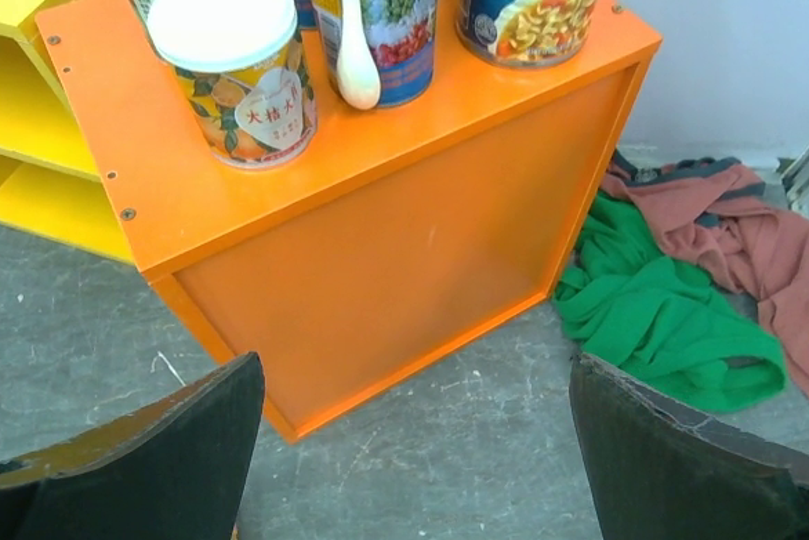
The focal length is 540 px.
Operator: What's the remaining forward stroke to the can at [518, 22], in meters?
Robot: 0.235 meters from the fingertips.
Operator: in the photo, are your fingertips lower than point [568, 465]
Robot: No.
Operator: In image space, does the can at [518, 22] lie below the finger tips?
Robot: No.
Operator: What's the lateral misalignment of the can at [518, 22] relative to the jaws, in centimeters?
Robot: Something like 5.8 centimeters to the right.
